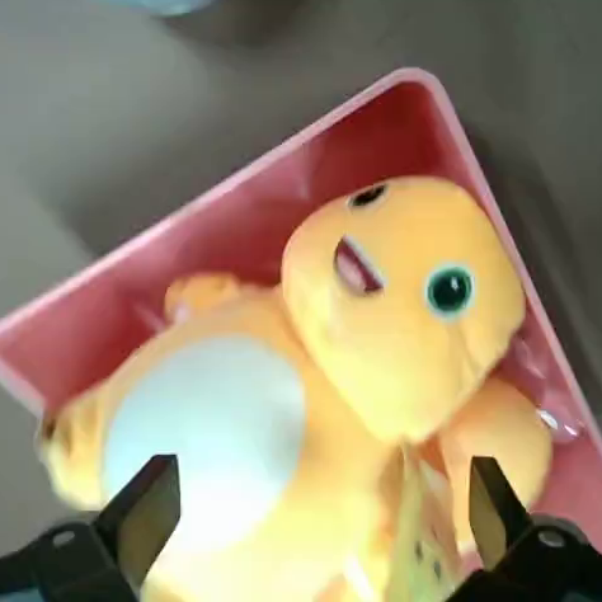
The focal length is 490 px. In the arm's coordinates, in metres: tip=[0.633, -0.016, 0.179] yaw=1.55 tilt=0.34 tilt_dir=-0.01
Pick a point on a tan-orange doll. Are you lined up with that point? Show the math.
Tan-orange doll: pixel (290, 391)
Going straight down, the gripper lands at: (336, 374)
Gap right in the picture ≈ -0.018 m
Gap up in the picture ≈ -0.005 m
Picture right, in the arm's axes = (cos(yaw), sin(yaw)) = (cos(1.55), sin(1.55)) = (0.021, 1.000)
Picture up, in the arm's axes = (-sin(yaw), cos(yaw)) = (-1.000, 0.021)
Move = gap right × picture right + gap up × picture up = -0.018 × (0.021, 1.000) + (-0.005) × (-1.000, 0.021) = (0.005, -0.018) m
New position = tip + move = (0.633, -0.016) + (0.005, -0.018) = (0.638, -0.034) m
Length of the move = √(0.005² + (-0.018)²) = 0.019 m
Lined up (within 0.02 m)? 0.019 < 0.02, so yes
